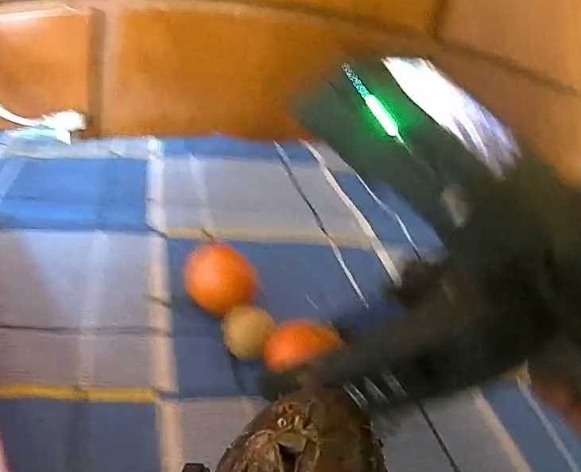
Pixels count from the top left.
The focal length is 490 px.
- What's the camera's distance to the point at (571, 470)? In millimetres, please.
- about 214 millimetres
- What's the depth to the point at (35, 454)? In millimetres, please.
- about 167 millimetres
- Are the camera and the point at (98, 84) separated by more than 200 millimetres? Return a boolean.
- true
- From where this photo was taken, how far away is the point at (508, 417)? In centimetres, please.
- about 24.5 centimetres
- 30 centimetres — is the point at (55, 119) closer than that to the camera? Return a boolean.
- false
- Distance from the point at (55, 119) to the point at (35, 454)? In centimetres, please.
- about 40.4 centimetres
